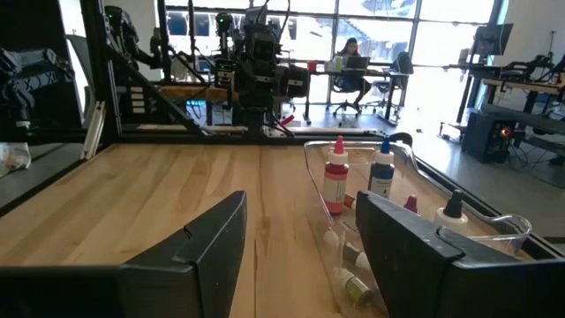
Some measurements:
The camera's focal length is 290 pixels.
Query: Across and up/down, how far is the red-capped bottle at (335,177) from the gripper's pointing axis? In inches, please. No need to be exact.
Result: Right 3in / down 5in.
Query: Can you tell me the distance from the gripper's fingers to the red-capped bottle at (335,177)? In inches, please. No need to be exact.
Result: About 13in.
